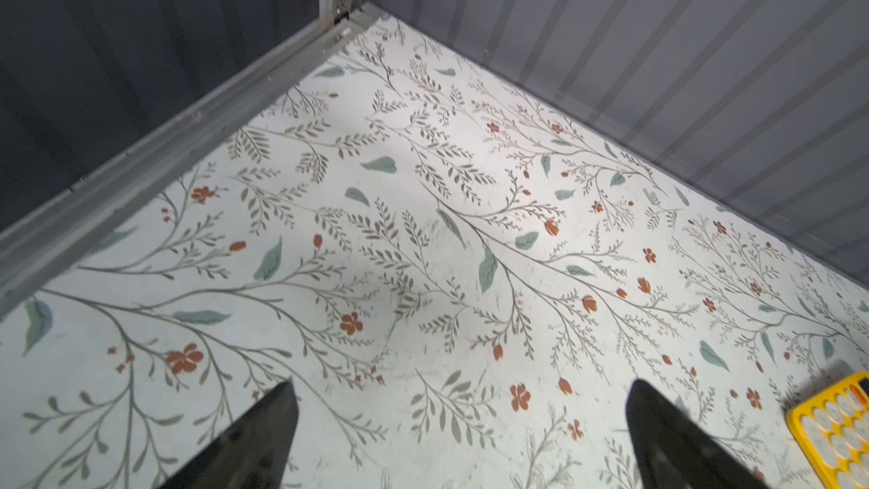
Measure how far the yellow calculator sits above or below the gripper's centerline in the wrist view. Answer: Down 21.0 cm
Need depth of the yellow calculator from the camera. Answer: About 29.6 cm
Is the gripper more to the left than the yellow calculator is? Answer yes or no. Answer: Yes
